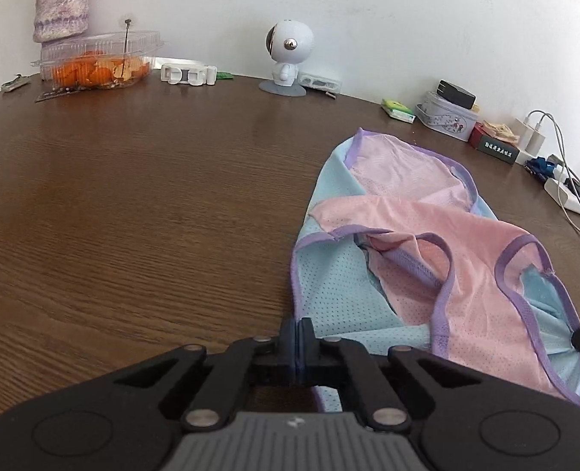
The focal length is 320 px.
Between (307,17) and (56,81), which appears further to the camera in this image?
(307,17)

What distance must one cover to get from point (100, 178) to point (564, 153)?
955 millimetres

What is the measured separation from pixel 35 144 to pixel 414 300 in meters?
0.427

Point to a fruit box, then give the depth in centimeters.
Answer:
(98, 63), 42.6 centimeters

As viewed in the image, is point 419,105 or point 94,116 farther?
point 419,105

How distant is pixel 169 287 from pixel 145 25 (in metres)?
0.628

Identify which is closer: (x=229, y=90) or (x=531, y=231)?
(x=531, y=231)

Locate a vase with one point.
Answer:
[61, 5]

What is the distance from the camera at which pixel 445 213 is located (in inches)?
9.21

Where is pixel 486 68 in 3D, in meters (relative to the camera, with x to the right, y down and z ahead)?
(0.410, -0.355, 0.513)

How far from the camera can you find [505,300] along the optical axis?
18.7 centimetres

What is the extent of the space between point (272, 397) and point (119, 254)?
0.137 meters

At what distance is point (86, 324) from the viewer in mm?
151

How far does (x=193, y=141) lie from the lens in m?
0.329

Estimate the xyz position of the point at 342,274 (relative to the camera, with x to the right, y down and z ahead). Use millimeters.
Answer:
(32, 24, 196)

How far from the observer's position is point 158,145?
12.31 inches

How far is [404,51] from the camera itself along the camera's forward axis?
52.8cm

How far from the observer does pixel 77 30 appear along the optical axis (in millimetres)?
452

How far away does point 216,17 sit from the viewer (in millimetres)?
515
